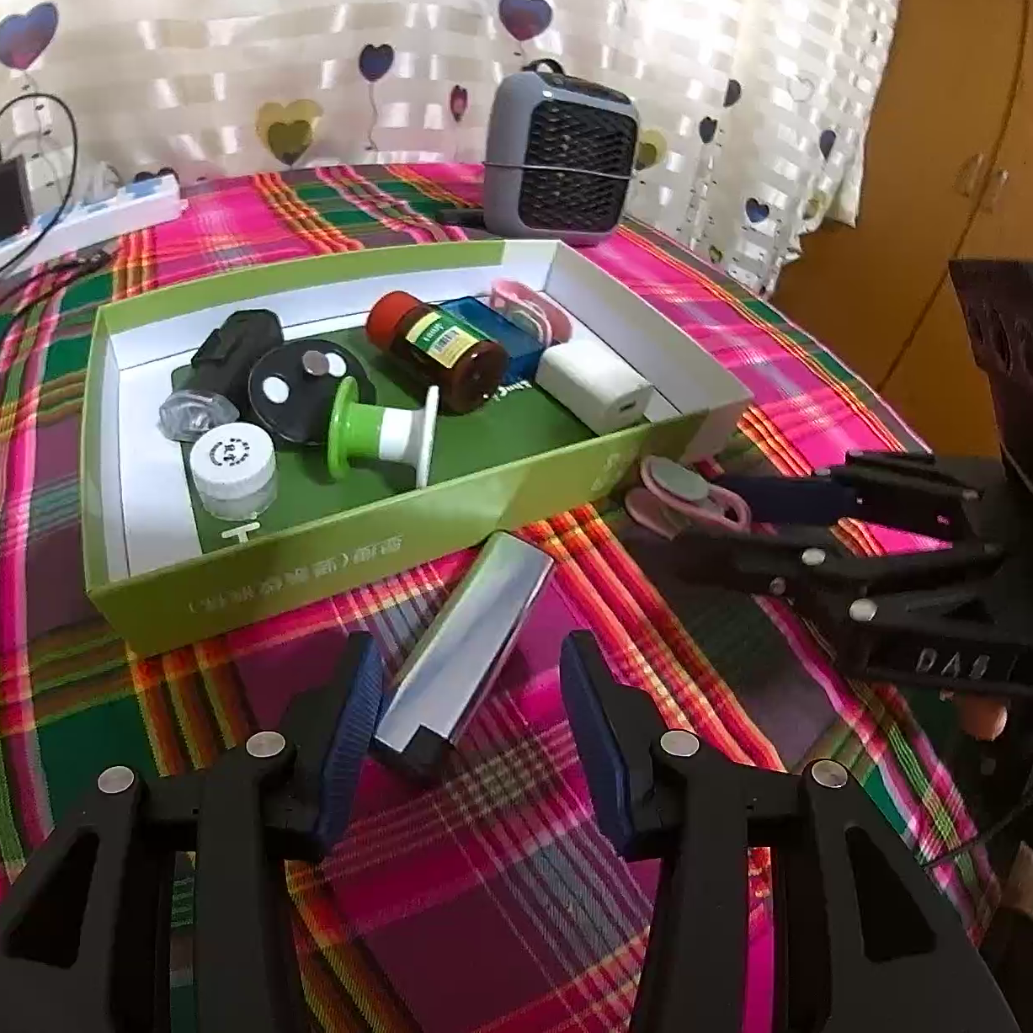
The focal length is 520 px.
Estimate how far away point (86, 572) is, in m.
0.09
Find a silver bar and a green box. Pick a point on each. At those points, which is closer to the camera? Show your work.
Silver bar: pixel (450, 669), depth ≈ 12.6 cm
Green box: pixel (151, 575), depth ≈ 9.9 cm
Compare the depths: 9.9 < 12.6
Closer: green box
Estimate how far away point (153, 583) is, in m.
0.10
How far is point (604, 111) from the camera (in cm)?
26.9
